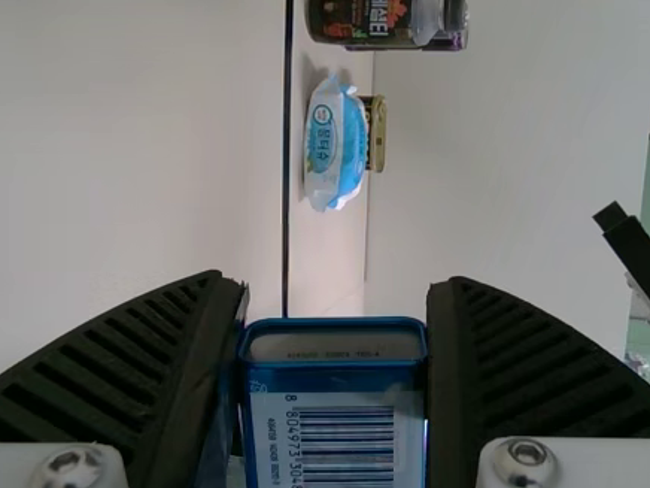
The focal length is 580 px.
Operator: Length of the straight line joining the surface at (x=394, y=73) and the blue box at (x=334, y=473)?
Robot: Straight line: 31.5 inches.
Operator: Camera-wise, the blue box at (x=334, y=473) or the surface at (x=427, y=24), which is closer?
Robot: That would be the blue box at (x=334, y=473).
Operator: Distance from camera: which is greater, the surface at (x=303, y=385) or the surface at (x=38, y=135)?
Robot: My answer is the surface at (x=38, y=135).
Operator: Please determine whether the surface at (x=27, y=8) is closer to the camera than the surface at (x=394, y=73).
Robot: yes
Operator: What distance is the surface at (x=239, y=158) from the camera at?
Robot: The camera is 20.5 inches from the surface at (x=239, y=158).
